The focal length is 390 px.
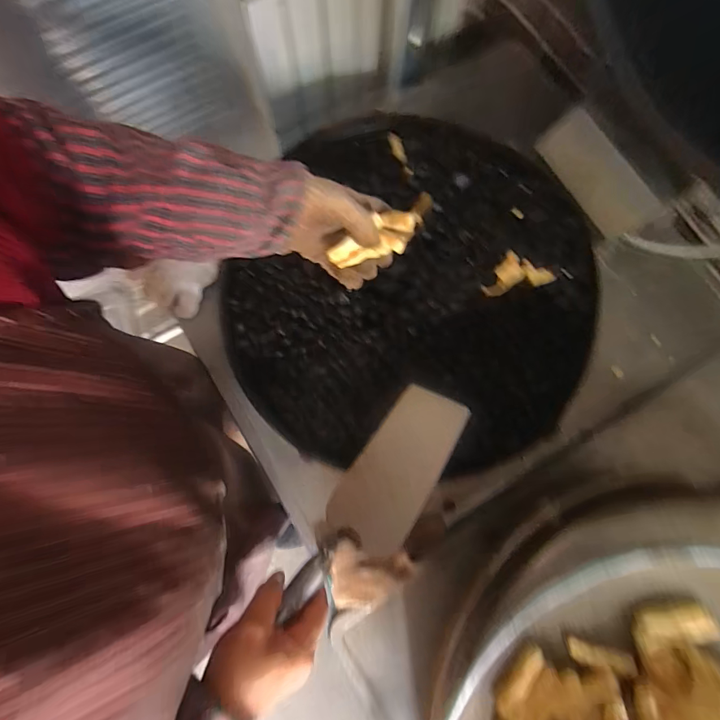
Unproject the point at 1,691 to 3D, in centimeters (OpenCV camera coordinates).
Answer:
(-14.4, 13.3, 15.8)

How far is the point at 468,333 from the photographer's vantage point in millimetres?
546

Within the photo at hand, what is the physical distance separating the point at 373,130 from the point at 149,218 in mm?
420

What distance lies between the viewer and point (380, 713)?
516mm

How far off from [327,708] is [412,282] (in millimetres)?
1302

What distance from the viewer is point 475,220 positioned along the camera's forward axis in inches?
22.64

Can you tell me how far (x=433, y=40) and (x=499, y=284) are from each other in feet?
2.036

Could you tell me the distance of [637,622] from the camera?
1.328 feet

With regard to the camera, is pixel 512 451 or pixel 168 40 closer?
pixel 512 451

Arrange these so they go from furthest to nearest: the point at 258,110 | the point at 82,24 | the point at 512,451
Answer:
the point at 258,110, the point at 82,24, the point at 512,451

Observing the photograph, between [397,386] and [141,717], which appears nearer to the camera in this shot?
[141,717]

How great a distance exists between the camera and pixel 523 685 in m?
0.392

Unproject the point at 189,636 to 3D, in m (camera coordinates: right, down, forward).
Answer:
(-0.105, 0.170, 0.241)

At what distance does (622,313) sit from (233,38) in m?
0.774

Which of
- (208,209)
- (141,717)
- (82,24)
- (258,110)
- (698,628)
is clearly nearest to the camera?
(141,717)

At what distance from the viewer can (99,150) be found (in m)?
0.304

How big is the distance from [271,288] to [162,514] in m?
0.408

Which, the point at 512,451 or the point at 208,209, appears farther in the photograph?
the point at 512,451

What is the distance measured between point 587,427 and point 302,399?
43.0cm

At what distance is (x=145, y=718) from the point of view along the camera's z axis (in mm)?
211

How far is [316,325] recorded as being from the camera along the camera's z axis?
0.553 m

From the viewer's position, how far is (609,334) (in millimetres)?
624

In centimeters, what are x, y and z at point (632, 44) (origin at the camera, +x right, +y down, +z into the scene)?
(42.8, -49.6, 61.5)
